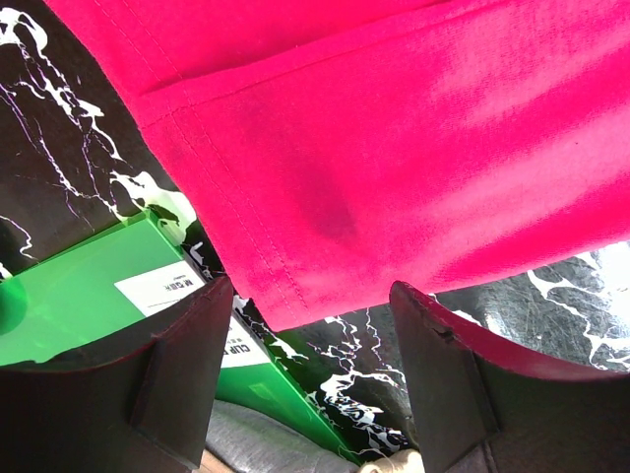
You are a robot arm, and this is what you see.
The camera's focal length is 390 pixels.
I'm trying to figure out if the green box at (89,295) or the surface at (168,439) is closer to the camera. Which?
surface at (168,439)
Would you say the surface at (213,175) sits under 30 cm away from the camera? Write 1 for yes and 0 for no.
1
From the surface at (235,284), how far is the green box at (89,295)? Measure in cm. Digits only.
9
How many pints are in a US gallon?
Eight pints
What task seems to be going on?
The gripper seems to be handling or folding a piece of cloth.
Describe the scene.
A bright pink-red piece of fabric with stitched edges lies on a dark, glossy surface with white marble-like veins. A green box with white labels sits at the left, partly behind a dark gripper finger. Two dark gripper fingers reach in from the bottom, with some grey material visible between them.
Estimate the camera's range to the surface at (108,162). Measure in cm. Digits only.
16
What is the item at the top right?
Fabric
